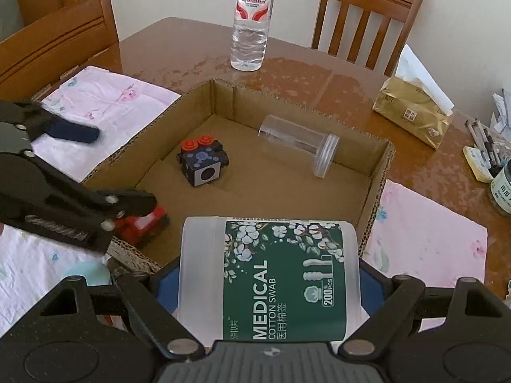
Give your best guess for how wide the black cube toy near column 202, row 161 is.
2.1 inches
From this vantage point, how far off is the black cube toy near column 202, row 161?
12.1 inches
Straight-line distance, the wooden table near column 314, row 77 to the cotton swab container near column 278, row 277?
19.0 inches
